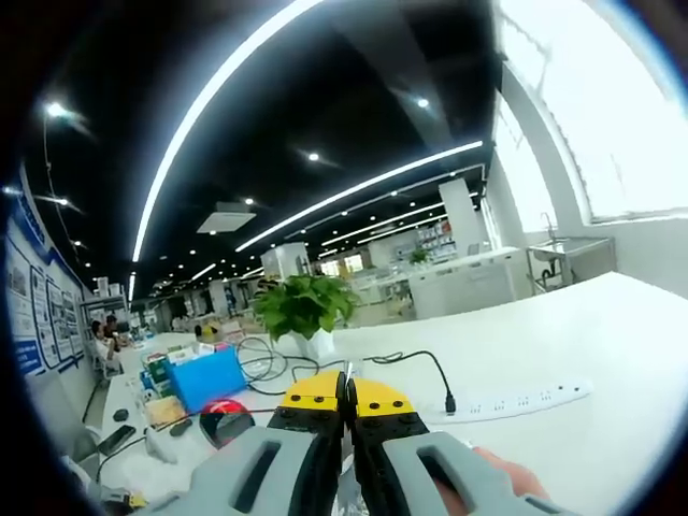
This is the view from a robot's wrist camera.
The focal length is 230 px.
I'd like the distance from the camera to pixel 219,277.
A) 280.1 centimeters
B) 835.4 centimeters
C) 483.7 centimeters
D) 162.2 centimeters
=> C
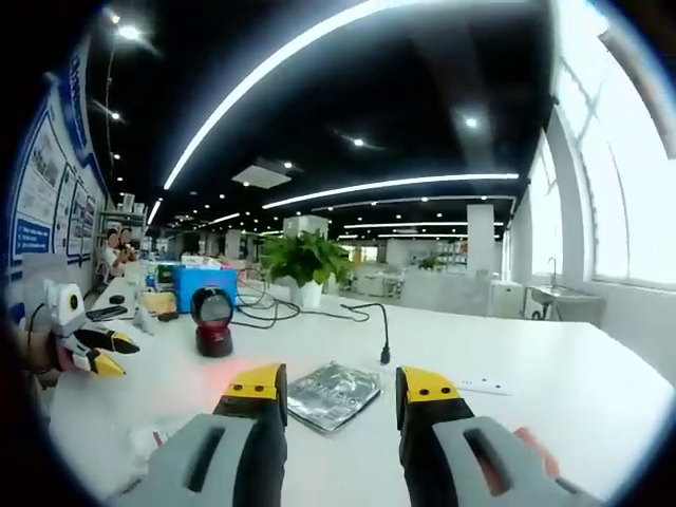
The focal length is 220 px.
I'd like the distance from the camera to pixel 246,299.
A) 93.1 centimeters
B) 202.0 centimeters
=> A
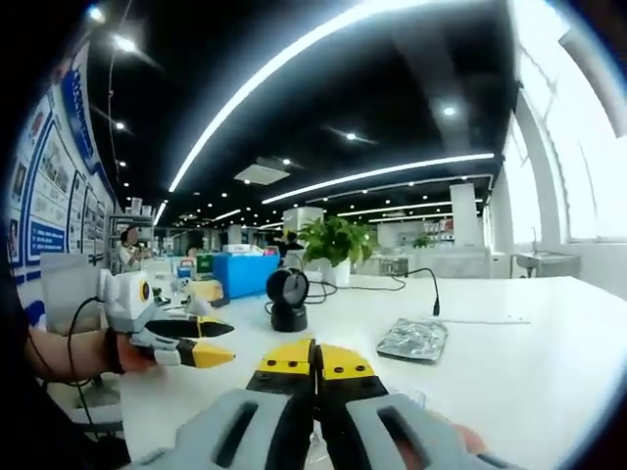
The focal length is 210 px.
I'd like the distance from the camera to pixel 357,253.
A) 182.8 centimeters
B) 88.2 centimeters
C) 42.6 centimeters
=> B
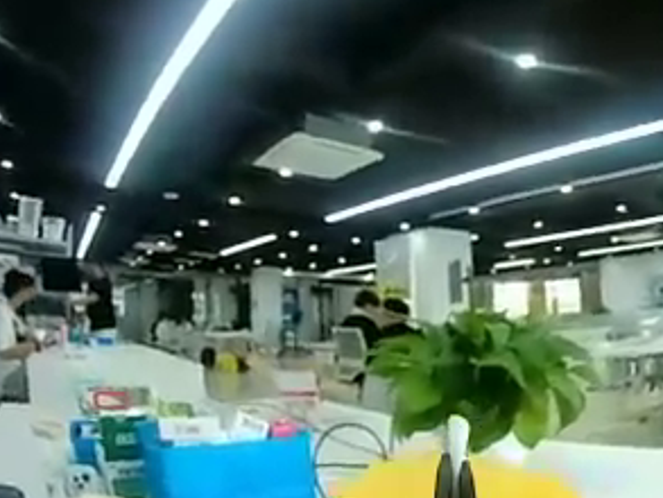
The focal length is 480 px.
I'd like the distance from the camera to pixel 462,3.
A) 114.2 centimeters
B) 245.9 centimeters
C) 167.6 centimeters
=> B
